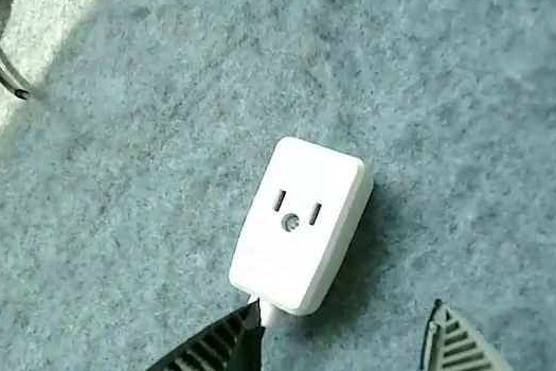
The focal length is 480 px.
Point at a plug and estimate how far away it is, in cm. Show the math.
Position in the image: (315, 189)
Edge pixels: (248, 215), (343, 255)
Apparent size = √((343 - 248)² + (255 - 215)²) = 103 px
Physical size ≈ 3.2 cm
Distance = focal length × physical size / apparent size = 480 × 3.2 / 103 = 14.9 cm
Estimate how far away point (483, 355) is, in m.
0.10
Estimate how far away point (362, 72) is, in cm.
15.8
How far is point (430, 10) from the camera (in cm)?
15.1
